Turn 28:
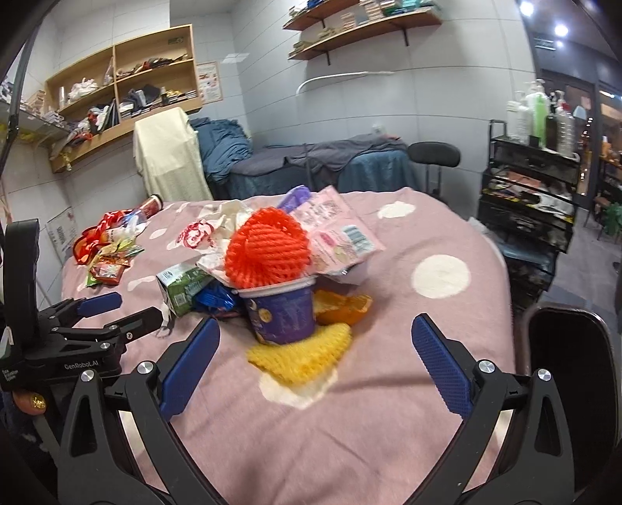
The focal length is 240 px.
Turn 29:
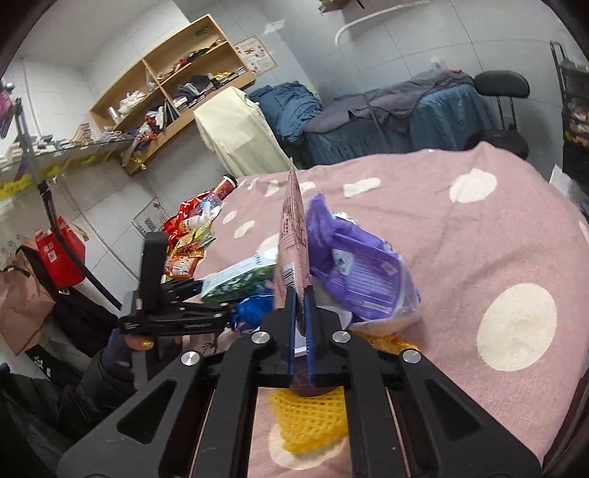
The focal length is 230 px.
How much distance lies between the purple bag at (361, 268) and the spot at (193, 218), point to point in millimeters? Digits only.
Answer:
817
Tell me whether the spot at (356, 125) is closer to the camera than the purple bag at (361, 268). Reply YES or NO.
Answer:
NO
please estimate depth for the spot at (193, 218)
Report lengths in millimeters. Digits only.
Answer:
836
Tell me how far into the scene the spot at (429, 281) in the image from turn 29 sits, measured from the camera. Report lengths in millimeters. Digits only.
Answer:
183
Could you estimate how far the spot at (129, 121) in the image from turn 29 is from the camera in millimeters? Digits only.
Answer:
1458
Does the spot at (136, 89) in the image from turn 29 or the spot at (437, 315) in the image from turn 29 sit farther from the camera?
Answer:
spot at (136, 89) in the image from turn 29
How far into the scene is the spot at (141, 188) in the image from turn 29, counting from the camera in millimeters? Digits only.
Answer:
1704
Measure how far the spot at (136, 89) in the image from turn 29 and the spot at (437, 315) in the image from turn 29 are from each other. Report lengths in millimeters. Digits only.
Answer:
2491
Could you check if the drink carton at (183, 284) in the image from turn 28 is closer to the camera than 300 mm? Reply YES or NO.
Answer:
YES
